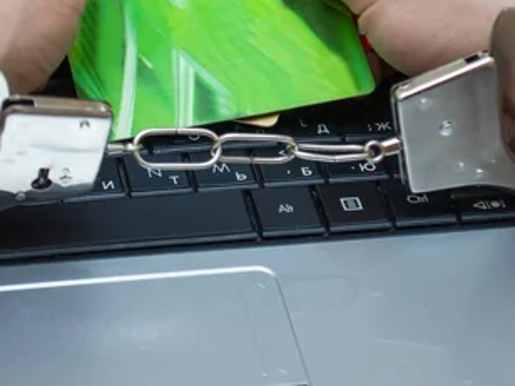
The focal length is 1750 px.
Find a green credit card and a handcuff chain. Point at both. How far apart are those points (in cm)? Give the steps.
Green credit card: at (218, 50), depth ≈ 50.0 cm
Handcuff chain: at (270, 139), depth ≈ 46.2 cm
Difference across the image ≈ 2.7 cm
Depth difference = 50.0 - 46.2 = 3.8 cm
Distance = √(difference across the image² + depth difference²) = √(2.7² + 3.8²) = 4.7 cm
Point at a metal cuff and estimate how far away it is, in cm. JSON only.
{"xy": [10, 121], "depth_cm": 43.6}
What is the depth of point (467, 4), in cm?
47.3
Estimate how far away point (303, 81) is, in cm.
49.5
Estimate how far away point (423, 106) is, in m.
0.45
